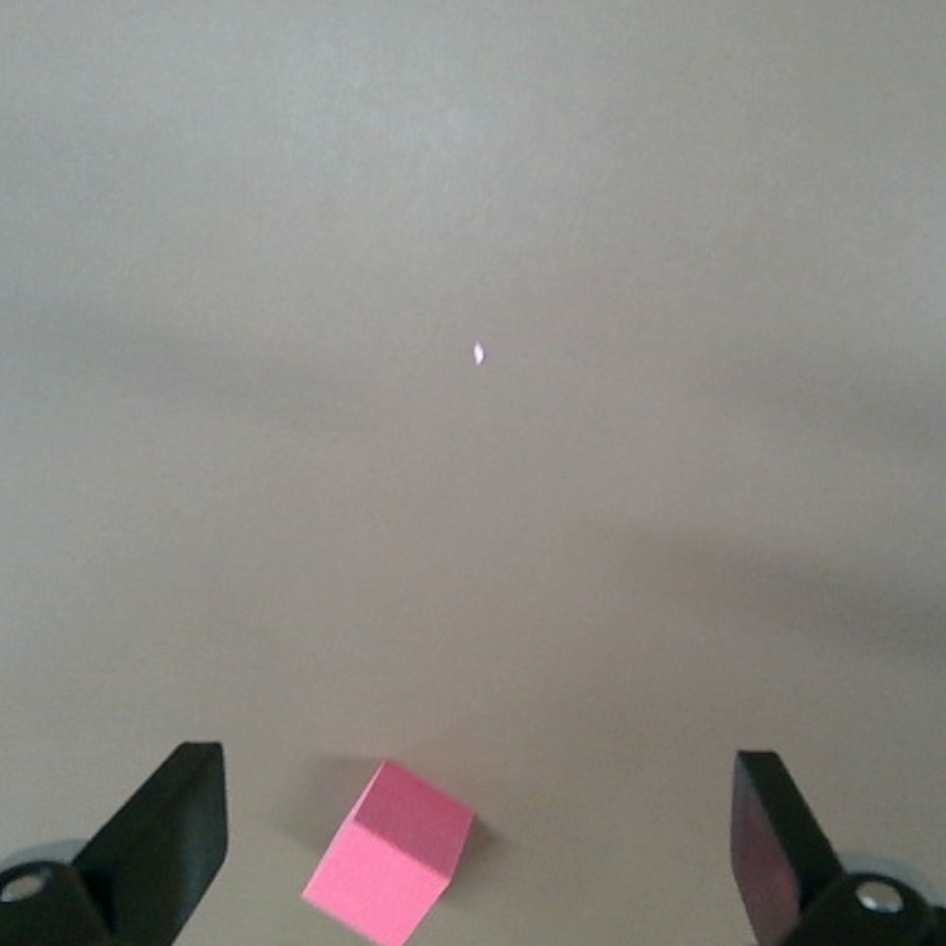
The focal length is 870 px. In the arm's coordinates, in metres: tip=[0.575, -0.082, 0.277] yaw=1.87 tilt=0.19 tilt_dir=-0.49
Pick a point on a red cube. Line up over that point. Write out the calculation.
Red cube: at (390, 855)
Spot straight below the gripper: (587, 471)
Gap right in the image ≈ -0.099 m
Gap up in the image ≈ -0.195 m
Image right, in the arm's axes = (cos(yaw), sin(yaw)) = (cos(1.87), sin(1.87)) = (-0.295, 0.956)
Image up, in the arm's axes = (-sin(yaw), cos(yaw)) = (-0.956, -0.295)
Move = gap right × image right + gap up × image up = -0.099 × (-0.295, 0.956) + (-0.195) × (-0.956, -0.295) = (0.216, -0.037) m
Goal = tip + move = (0.575, -0.082) + (0.216, -0.037) = (0.791, -0.119) m
Length of the move = √(0.216² + (-0.037)²) = 0.219 m
Lined up before the move (within 0.02 m)? 0.219 ≥ 0.02, so no
